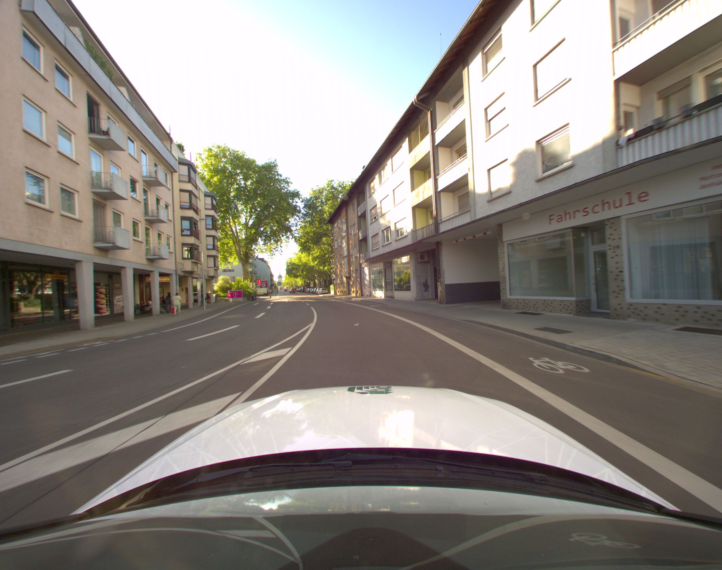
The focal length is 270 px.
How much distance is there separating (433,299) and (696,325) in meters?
12.4

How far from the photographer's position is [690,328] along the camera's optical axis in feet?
19.9

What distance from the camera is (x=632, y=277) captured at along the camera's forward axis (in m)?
7.77

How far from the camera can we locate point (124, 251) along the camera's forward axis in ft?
55.0

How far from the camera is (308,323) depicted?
10.6 m

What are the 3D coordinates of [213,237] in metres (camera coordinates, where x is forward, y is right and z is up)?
(35.77, -20.16, 6.04)

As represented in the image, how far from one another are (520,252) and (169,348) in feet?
43.5

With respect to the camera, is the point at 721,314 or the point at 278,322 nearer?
the point at 721,314

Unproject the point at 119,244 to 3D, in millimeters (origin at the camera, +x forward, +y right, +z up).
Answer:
(14730, -13418, 2073)

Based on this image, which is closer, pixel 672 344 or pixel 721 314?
pixel 672 344

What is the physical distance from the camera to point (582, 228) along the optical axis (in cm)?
930

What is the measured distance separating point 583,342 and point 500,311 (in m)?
5.03

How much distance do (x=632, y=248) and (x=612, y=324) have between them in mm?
2565

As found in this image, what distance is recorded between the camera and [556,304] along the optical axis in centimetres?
967

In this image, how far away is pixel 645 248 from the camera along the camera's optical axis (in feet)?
25.5

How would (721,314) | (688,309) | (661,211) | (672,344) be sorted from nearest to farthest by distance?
(672,344), (721,314), (688,309), (661,211)

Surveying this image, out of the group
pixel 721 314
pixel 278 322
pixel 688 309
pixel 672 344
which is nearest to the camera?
pixel 672 344

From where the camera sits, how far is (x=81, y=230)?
1327 cm

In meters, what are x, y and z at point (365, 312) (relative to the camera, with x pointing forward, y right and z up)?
(13.50, -0.01, -1.46)

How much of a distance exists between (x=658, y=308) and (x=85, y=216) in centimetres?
2298

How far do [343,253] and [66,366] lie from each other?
34284mm

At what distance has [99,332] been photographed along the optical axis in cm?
1188

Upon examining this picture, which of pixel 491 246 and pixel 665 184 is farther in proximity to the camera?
pixel 491 246
